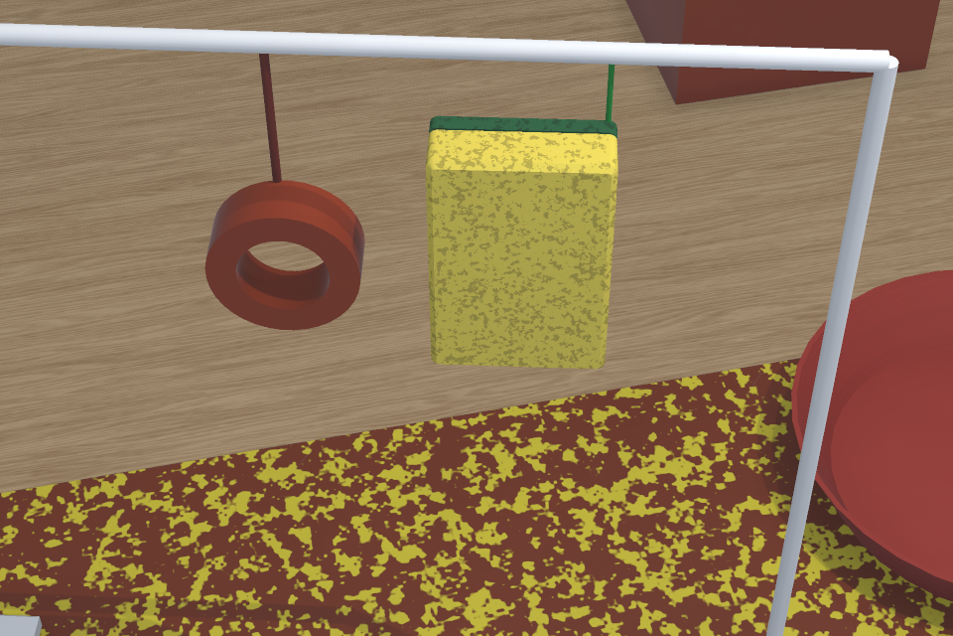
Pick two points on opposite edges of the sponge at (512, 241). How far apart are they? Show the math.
Real span ≈ 6.0 cm
Edges: (428, 240), (612, 244)
Apparent span = √((612 - 428)² + (244 - 240)²) = 184 px
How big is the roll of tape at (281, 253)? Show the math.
Real span ≈ 5.2 cm
Edges: (209, 239), (361, 270)
Apparent span = √((361 - 209)² + (270 - 239)²) = 155 px
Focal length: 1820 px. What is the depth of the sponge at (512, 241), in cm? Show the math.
Depth = focal length · real span / apparent span = 1820 · 6.0 / 184 = 59.3 cm
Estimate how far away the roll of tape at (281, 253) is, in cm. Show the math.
Depth = focal length · real span / apparent span = 1820 · 5.2 / 155 = 61.1 cm
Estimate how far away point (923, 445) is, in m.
1.028
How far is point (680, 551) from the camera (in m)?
0.983
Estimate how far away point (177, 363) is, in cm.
224.8
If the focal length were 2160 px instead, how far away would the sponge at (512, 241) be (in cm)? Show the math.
Depth = focal length · real span / apparent span = 2160 · 6.0 / 184 = 70.4 cm
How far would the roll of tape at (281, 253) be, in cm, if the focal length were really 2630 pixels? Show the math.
Depth = focal length · real span / apparent span = 2630 · 5.2 / 155 = 88.2 cm
